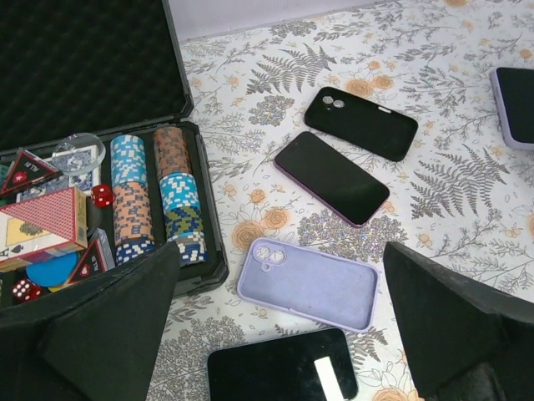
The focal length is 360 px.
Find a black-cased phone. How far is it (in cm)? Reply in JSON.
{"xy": [360, 124], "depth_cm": 50.9}
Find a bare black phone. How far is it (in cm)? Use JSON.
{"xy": [280, 368], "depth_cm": 36.3}
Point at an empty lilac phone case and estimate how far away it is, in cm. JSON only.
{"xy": [309, 284], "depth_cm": 40.6}
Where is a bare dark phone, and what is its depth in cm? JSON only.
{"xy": [332, 177], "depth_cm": 46.4}
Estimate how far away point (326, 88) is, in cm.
53.1
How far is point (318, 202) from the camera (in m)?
0.46
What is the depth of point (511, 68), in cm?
55.0
